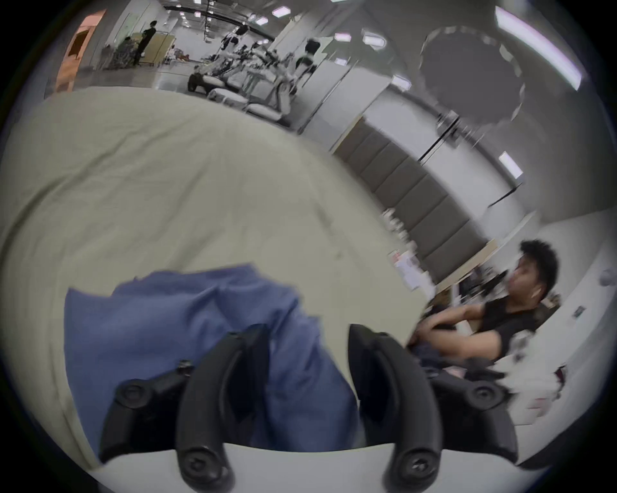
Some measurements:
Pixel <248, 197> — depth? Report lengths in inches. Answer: 11.5 inches.
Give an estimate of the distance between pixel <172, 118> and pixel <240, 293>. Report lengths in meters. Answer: Around 0.495 meters, point to point.
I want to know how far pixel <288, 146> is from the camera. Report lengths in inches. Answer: Looks like 26.7 inches.
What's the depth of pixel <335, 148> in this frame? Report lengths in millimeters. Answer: 1217 millimeters.
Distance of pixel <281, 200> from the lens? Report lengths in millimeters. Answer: Its depth is about 353 millimeters.
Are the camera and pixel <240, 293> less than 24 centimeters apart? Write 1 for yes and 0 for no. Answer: 1
